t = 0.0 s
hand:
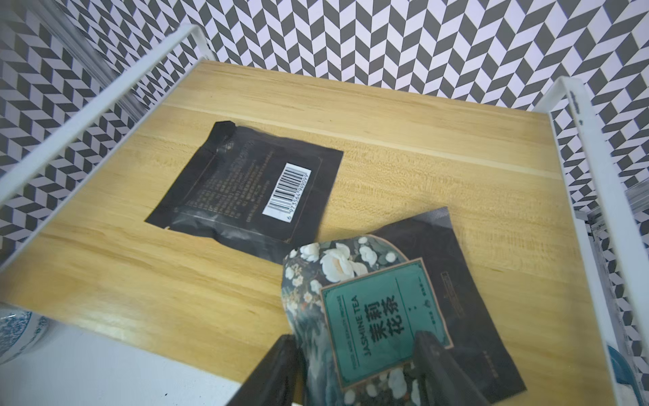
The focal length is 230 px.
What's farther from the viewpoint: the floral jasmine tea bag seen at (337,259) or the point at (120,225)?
The point at (120,225).
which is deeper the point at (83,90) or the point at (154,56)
The point at (83,90).
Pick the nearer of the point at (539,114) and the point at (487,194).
The point at (487,194).
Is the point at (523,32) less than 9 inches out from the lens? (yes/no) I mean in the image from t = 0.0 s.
No.
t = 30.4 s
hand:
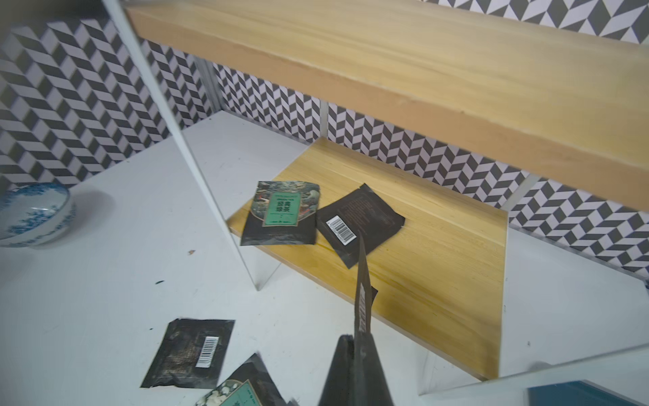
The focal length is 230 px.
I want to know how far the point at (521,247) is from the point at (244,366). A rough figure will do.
22 inches.
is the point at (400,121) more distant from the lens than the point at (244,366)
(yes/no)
No.
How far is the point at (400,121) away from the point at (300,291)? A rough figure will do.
13 inches.
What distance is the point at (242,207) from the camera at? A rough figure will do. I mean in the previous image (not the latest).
5 inches.
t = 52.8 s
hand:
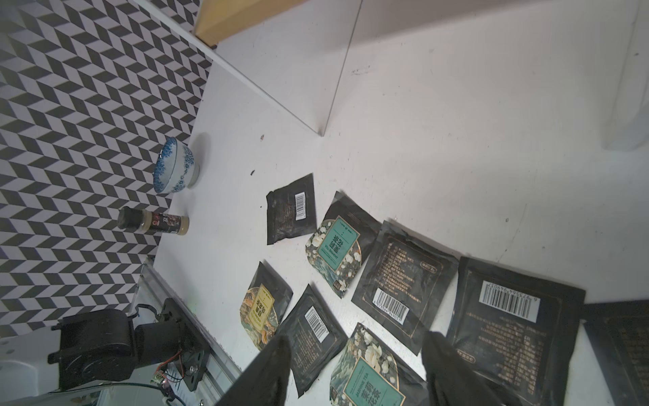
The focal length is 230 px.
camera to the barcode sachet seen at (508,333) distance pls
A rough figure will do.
6 inches.
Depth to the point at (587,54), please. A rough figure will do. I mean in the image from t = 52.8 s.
7 inches.
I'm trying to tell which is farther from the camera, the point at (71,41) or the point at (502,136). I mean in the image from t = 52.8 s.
The point at (71,41).
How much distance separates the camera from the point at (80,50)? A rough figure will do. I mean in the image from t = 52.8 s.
18 inches.
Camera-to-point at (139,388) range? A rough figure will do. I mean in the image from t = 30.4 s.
11 inches.
